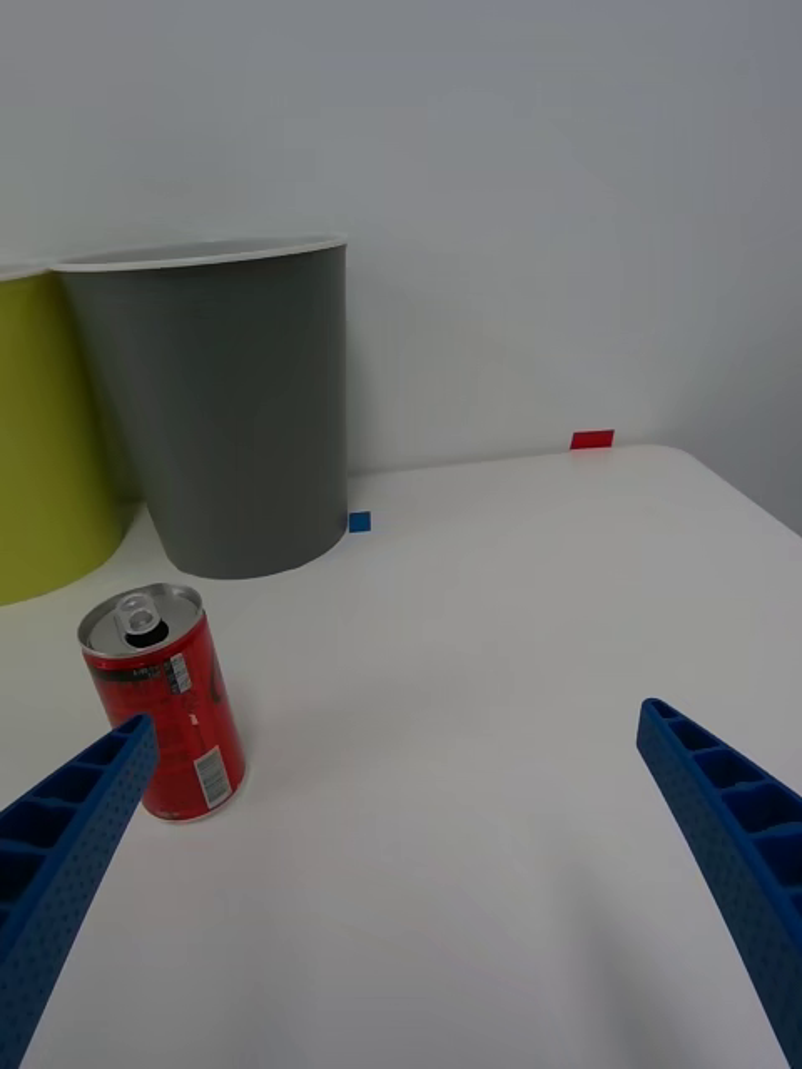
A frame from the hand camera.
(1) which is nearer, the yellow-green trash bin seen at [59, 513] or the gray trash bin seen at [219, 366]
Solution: the gray trash bin
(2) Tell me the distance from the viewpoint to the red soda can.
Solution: 26.2cm
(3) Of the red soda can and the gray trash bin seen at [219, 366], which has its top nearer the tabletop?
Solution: the red soda can
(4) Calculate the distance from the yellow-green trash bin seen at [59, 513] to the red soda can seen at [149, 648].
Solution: 28.6cm
